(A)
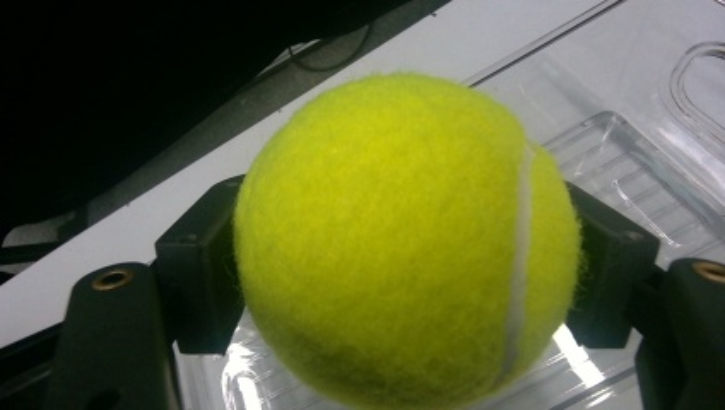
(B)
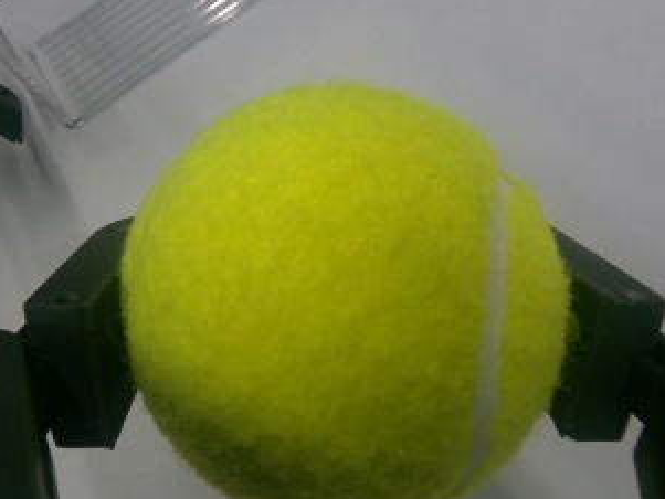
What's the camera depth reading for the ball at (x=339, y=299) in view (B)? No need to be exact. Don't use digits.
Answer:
fifty-eight millimetres
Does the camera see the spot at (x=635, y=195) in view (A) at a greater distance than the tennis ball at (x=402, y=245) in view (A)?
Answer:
yes
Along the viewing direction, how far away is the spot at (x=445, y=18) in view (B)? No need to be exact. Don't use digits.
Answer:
two hundred thirty millimetres
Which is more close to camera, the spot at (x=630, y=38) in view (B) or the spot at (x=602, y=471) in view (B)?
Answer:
the spot at (x=602, y=471) in view (B)
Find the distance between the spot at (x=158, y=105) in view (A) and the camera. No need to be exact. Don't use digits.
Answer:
one thousand fourteen millimetres
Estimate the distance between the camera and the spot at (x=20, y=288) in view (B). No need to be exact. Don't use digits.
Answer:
two hundred eleven millimetres
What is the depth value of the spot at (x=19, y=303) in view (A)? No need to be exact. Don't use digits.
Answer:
two hundred sixty millimetres
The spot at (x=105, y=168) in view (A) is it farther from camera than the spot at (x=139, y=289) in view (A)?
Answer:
yes
